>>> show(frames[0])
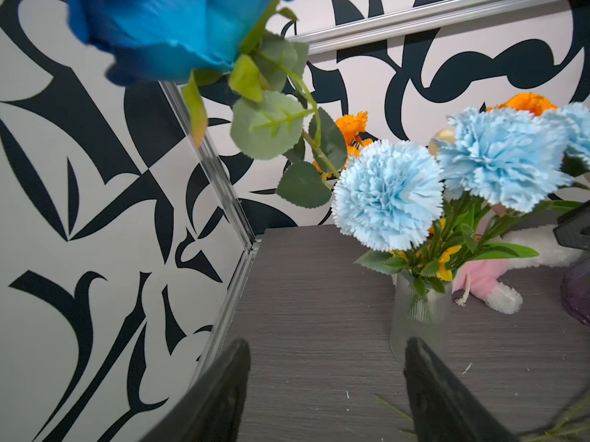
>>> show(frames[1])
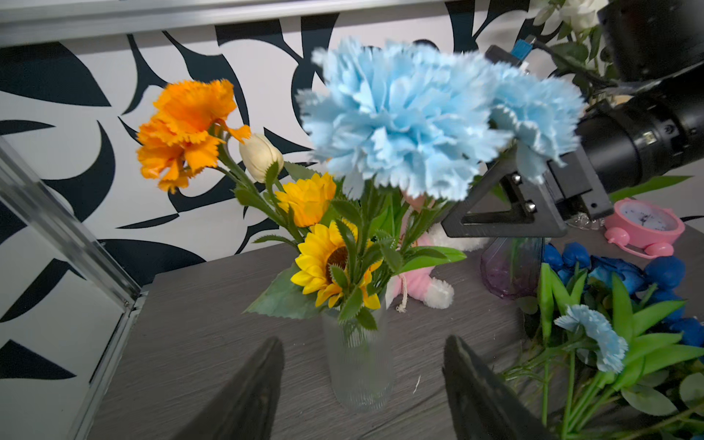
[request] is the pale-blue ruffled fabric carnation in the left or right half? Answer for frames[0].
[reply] right
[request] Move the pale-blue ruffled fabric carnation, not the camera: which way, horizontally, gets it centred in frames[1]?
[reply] left
